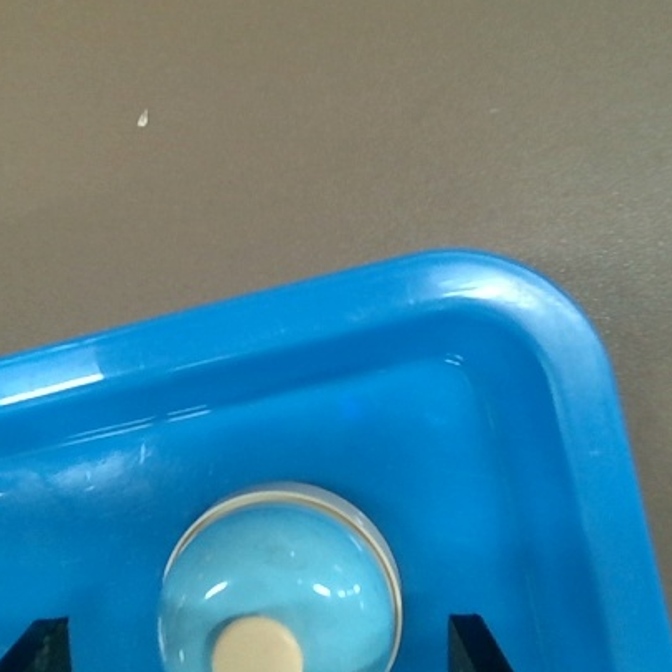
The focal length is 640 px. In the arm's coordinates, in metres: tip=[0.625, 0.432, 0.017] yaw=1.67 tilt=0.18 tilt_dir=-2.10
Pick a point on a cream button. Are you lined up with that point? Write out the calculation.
Cream button: pixel (258, 661)
Where the gripper would land: (258, 627)
Error right in the image ≈ 0.005 m
Error up in the image ≈ 0.002 m
Image right, in the arm's axes = (cos(yaw), sin(yaw)) = (cos(1.67), sin(1.67)) = (-0.099, 0.995)
Image up, in the arm's axes = (-sin(yaw), cos(yaw)) = (-0.995, -0.099)
Move = error right * image right + error up * image up = 0.005 * (-0.099, 0.995) + 0.002 * (-0.995, -0.099) = (-0.002, 0.005) m
Goal = tip + move = (0.625, 0.432) + (-0.002, 0.005) = (0.623, 0.437) m
Length of the move = sqrt((-0.002)^2 + 0.005^2) = 0.005 m
Lined up (within 0.02 m)? 0.005 < 0.02, so yes
